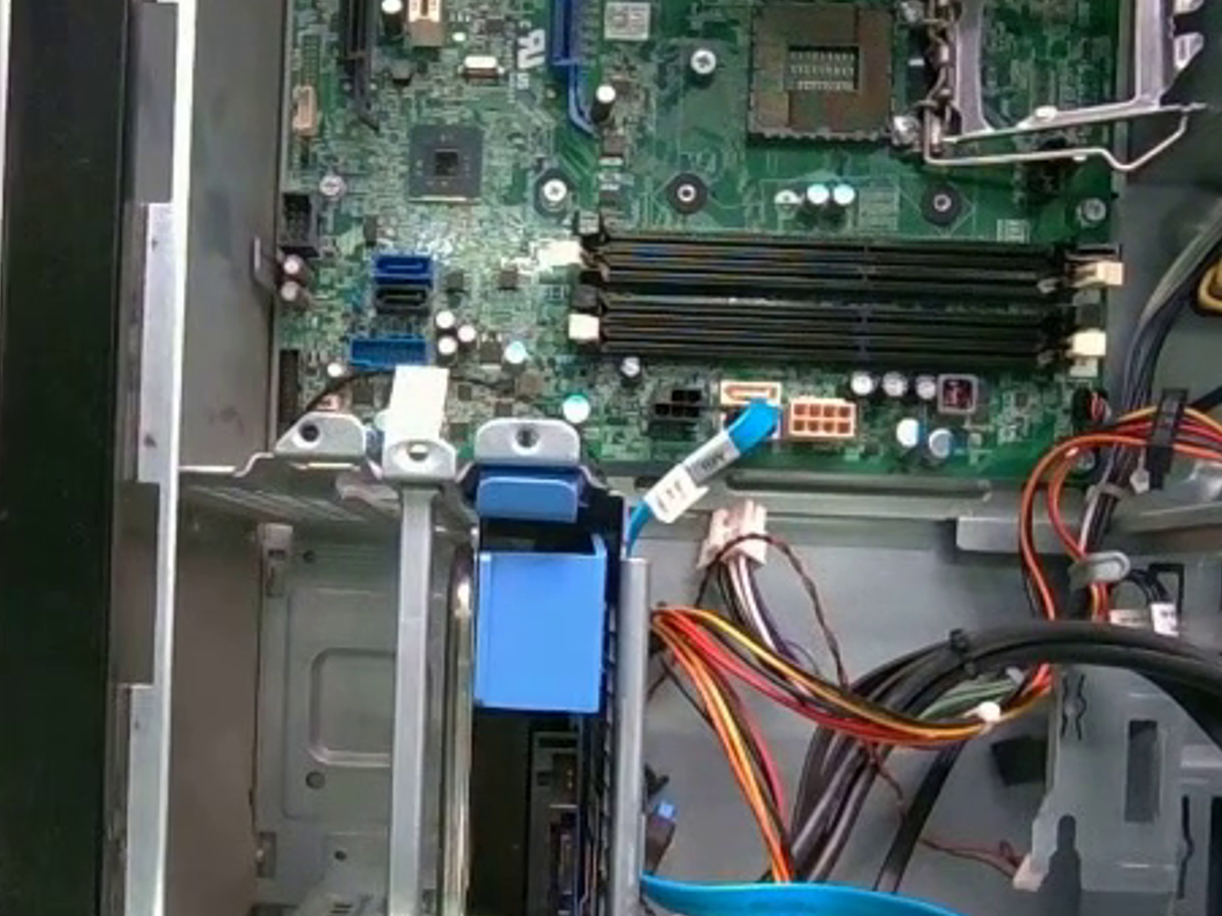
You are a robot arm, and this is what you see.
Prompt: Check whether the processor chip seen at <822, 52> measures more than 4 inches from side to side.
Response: no

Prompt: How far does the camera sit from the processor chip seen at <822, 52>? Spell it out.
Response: twelve inches

